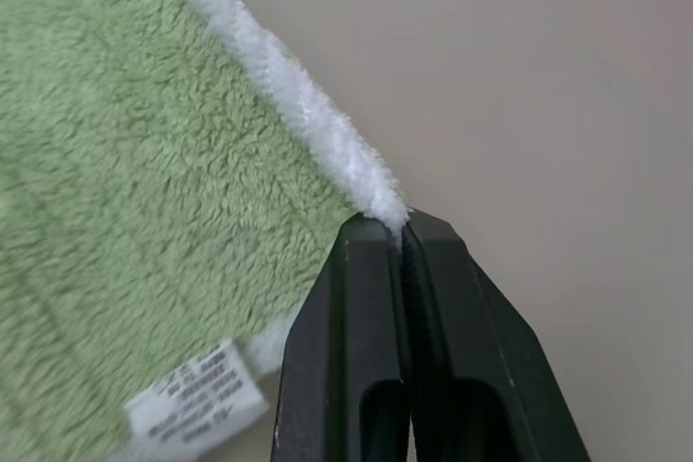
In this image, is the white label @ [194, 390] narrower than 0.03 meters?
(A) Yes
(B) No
A
